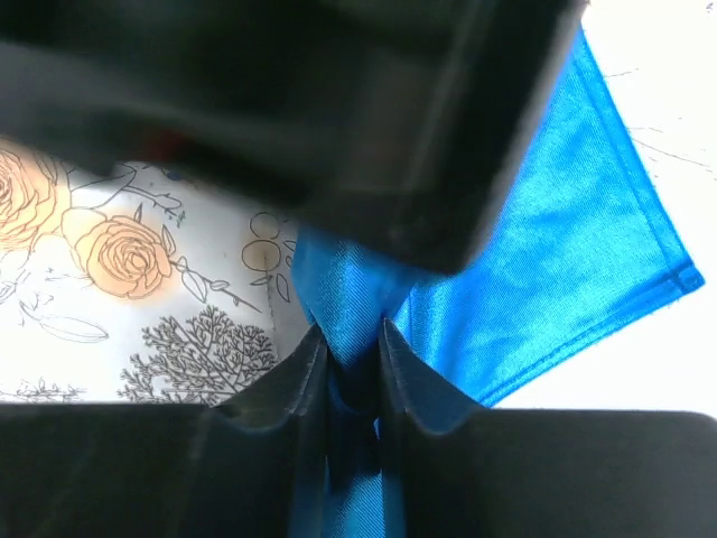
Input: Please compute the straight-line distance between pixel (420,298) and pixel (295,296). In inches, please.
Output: Approximately 1.7 inches.
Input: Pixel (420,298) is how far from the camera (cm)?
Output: Approximately 15.5 centimetres.
